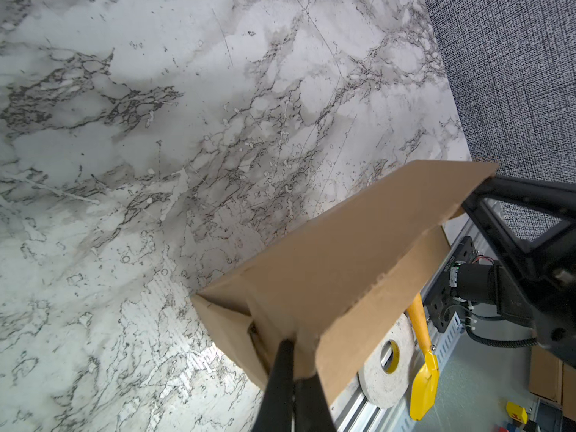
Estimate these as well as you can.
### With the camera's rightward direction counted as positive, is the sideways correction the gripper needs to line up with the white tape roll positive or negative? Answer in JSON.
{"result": "positive"}

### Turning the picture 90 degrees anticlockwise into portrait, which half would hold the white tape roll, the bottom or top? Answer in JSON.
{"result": "top"}

